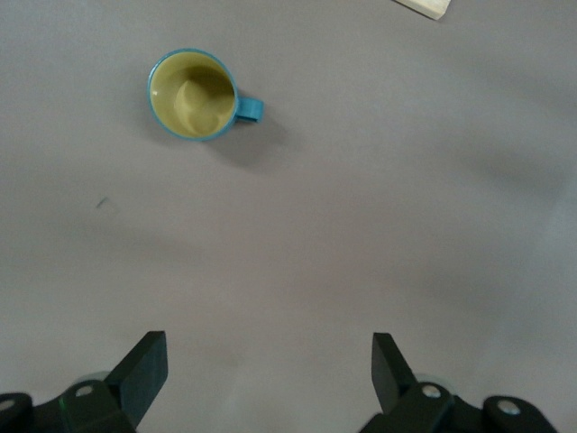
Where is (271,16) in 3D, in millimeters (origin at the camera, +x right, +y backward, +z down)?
(-23, -404, -237)

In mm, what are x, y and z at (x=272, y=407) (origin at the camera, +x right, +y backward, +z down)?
(-27, -510, 274)

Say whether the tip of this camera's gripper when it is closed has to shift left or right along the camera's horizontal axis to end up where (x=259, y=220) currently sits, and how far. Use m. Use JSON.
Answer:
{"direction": "left", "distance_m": 0.031}

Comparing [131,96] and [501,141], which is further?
[501,141]

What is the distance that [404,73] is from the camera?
0.43m

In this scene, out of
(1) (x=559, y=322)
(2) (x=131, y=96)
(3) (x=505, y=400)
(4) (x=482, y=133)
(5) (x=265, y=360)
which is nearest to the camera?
(3) (x=505, y=400)

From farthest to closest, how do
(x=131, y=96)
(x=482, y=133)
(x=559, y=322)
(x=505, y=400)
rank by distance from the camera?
(x=559, y=322) → (x=482, y=133) → (x=131, y=96) → (x=505, y=400)

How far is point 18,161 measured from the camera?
1.348 feet

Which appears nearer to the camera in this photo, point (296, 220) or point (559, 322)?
point (296, 220)

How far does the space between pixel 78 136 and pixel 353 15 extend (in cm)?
35.6

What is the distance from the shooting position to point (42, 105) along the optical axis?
401mm

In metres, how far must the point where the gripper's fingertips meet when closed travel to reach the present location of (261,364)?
0.36

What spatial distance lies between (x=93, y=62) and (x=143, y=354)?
0.39m

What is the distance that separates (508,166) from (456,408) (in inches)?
18.08

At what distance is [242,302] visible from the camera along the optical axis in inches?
18.60

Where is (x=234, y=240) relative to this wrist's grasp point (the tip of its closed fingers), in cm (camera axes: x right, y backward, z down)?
(-6.3, -29.0, -3.6)

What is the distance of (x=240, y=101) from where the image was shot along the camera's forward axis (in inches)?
13.44

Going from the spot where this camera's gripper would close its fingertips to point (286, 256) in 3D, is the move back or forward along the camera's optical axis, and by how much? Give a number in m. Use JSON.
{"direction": "forward", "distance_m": 0.300}

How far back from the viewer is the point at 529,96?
0.45 metres

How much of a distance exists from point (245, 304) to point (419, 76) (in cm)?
37.0

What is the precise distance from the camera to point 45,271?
17.33 inches

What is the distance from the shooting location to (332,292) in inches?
18.94

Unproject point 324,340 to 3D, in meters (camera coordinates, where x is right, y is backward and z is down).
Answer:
(0.047, -0.495, 0.170)

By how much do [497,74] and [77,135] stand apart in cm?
52.3

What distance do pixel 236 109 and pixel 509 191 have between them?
385 millimetres

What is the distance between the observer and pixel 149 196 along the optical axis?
433 millimetres

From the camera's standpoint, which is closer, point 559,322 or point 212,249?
point 212,249
